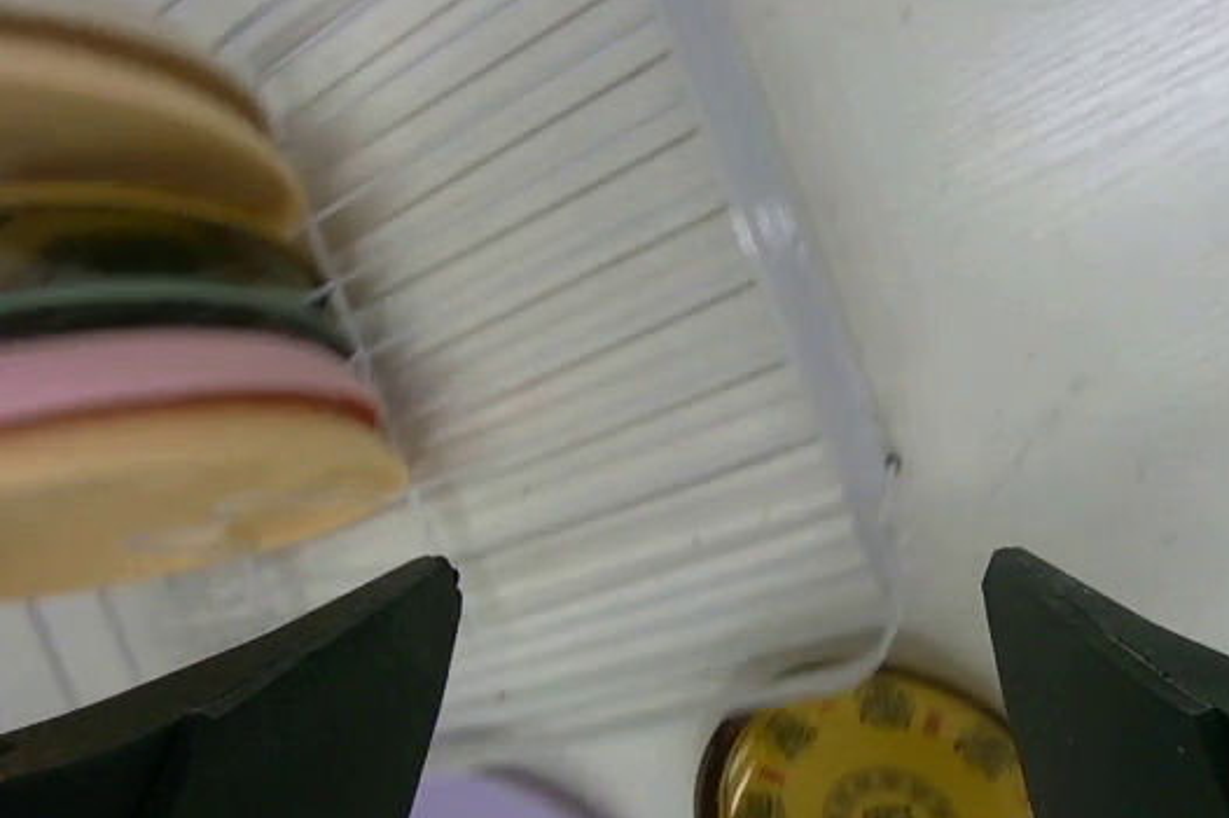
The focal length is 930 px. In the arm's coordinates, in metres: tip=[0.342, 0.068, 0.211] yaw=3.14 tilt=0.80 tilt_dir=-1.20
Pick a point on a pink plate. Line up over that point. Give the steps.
Pink plate: pixel (106, 370)
Where the gripper would land: (929, 435)
Gap right in the picture ≈ -0.204 m
Gap up in the picture ≈ 0.030 m
Picture right, in the arm's axes = (cos(yaw), sin(yaw)) = (cos(3.14), sin(3.14)) = (-1.000, 0.002)
Picture up, in the arm's axes = (-sin(yaw), cos(yaw)) = (-0.002, -1.000)
Move = gap right × picture right + gap up × picture up = -0.204 × (-1.000, 0.002) + 0.030 × (-0.002, -1.000) = (0.204, -0.030) m
New position = tip + move = (0.342, 0.068) + (0.204, -0.030) = (0.546, 0.038) m
Distance to move = √(0.204² + (-0.030)²) = 0.206 m
Lined up to begin with (within 0.02 m)? 0.206 ≥ 0.02, so no
